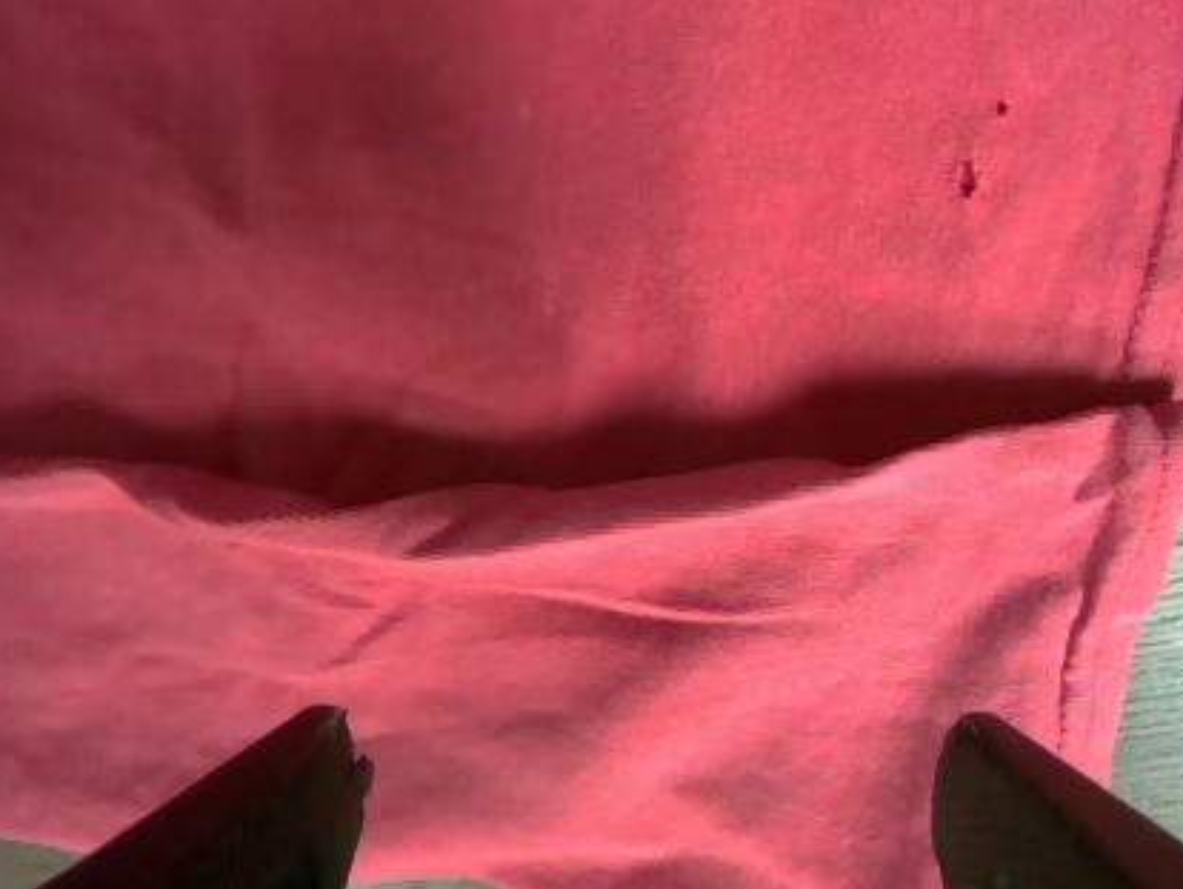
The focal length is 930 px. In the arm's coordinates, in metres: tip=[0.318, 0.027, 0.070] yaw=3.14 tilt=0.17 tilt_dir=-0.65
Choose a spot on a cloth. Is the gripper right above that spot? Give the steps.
Cloth: at (487, 321)
Going straight down, the gripper lands at: (703, 488)
Error right in the image: about -0.039 m
Error up in the image: about 0.027 m
Image right, in the arm's axes = (cos(yaw), sin(yaw)) = (cos(3.14), sin(3.14)) = (-1.000, 0.002)
Image up, in the arm's axes = (-sin(yaw), cos(yaw)) = (-0.002, -1.000)
Move = error right * image right + error up * image up = -0.039 * (-1.000, 0.002) + 0.027 * (-0.002, -1.000) = (0.039, -0.027) m
Target = tip + move = (0.318, 0.027) + (0.039, -0.027) = (0.357, 0.000) m
Distance to move = sqrt(0.039^2 + (-0.027)^2) = 0.047 m
Lined up (within 0.02 m)? 0.047 >= 0.02, so no
